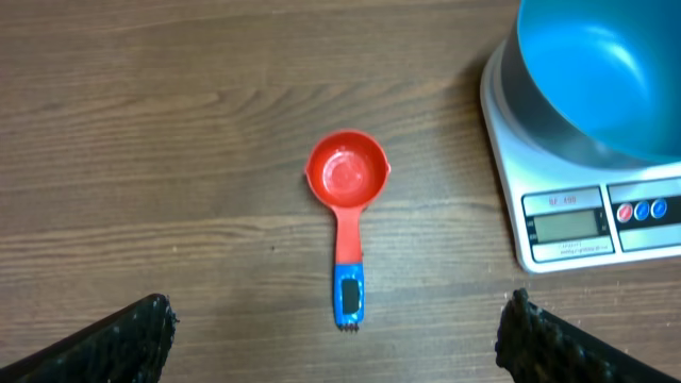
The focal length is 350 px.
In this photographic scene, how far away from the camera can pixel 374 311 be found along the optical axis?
274mm

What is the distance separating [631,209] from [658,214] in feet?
0.072

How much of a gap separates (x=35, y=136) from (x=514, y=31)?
0.408 meters

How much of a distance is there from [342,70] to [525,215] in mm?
209

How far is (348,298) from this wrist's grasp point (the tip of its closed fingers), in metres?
0.173

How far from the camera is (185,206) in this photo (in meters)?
0.296

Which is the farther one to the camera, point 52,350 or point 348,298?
point 348,298

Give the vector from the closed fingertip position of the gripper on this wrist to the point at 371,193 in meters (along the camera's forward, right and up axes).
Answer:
(0.184, 0.025, 0.033)

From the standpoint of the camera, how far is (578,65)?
0.292 metres

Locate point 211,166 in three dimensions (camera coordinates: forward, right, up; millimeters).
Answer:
(306, -116, 23)

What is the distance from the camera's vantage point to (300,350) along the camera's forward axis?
26.5 centimetres

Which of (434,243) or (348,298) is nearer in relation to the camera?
(348,298)

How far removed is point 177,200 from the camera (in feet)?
0.974

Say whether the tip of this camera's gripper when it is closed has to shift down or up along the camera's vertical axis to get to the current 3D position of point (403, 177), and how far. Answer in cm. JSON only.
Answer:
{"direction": "up", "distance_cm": 4.7}

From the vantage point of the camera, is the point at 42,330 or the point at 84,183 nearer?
the point at 42,330

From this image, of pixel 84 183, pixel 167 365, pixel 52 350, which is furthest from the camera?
pixel 84 183

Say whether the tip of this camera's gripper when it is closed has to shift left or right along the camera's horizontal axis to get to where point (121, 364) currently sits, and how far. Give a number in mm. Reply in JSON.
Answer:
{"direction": "left", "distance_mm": 47}

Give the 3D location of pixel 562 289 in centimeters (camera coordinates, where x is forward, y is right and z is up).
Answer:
(27.9, 18.0, -7.9)

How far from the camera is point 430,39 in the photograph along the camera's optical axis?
1.135 ft

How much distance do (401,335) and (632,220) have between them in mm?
209

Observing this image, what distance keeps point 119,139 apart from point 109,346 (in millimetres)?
298

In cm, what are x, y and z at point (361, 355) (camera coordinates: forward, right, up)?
(26.5, 1.5, -12.6)

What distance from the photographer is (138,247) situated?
286mm

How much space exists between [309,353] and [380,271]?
8.4 centimetres

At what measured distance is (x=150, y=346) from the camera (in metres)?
0.085

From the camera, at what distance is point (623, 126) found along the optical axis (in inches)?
10.97

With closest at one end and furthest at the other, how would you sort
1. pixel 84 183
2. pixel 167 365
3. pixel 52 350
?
pixel 52 350 → pixel 167 365 → pixel 84 183
